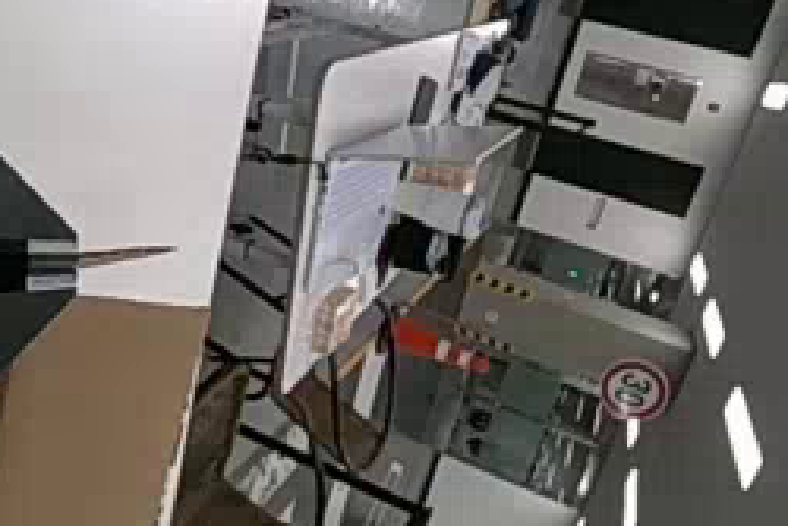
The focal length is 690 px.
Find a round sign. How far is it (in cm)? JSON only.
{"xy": [635, 392], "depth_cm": 474.7}
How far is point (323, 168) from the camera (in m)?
1.051
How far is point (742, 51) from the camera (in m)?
9.082
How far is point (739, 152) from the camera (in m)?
9.378
